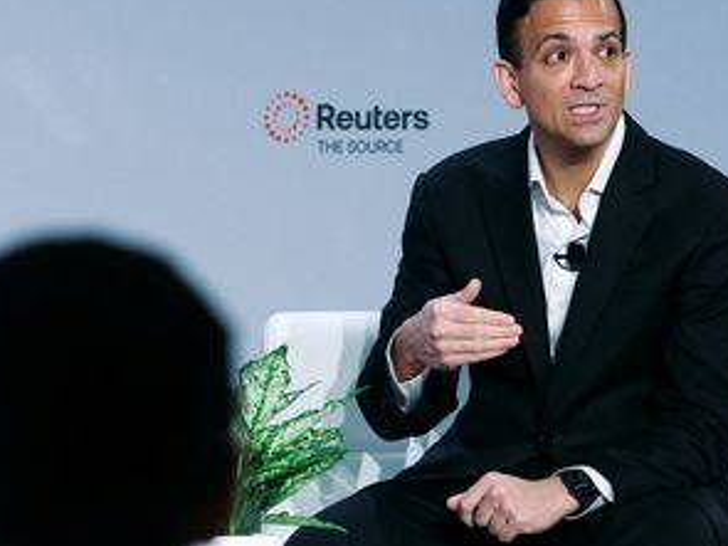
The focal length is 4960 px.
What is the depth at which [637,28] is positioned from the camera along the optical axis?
11.9m

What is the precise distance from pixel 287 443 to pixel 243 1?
4.39m

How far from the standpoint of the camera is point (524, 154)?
367 inches

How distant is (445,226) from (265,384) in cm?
191

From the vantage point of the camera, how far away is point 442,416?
908 cm

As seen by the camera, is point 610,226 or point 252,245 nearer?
point 610,226

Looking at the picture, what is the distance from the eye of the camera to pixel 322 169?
38.6 feet

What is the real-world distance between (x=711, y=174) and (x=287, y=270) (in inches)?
107

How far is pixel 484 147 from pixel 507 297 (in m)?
0.48

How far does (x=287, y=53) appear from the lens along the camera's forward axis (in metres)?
11.7

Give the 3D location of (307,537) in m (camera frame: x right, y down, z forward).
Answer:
(-0.10, 0.47, 8.86)

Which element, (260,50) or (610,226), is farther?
(260,50)

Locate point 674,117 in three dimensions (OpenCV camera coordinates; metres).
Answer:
(0.75, -0.38, 11.96)

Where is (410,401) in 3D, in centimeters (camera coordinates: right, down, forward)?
(8, 23, 896)

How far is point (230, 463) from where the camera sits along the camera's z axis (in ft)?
7.60

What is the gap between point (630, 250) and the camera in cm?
901

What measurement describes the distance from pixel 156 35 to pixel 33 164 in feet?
1.42

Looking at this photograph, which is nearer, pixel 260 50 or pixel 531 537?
pixel 531 537

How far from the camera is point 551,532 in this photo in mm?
8742

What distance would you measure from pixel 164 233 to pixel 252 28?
1.74 ft

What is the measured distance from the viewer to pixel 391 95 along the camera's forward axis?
38.5 feet
